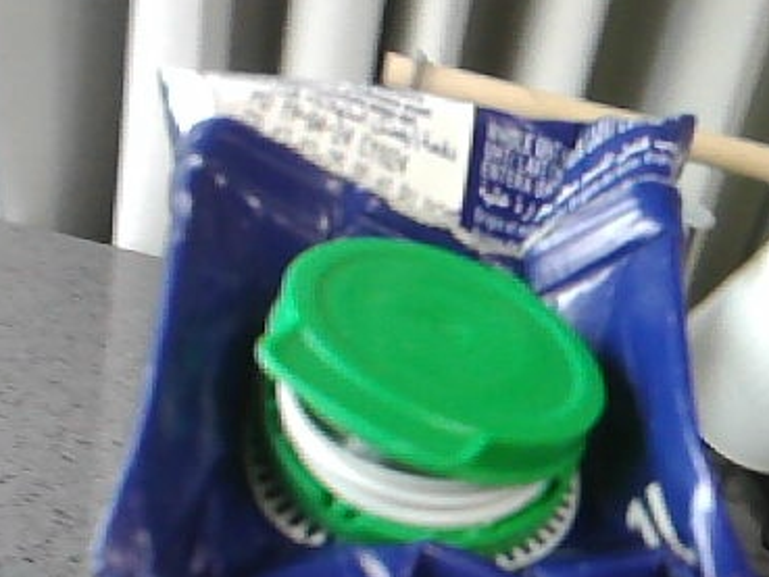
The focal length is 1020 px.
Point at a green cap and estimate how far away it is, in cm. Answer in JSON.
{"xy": [415, 346], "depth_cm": 7.9}
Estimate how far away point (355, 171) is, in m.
0.098
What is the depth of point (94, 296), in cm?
56.6
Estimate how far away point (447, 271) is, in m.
0.089
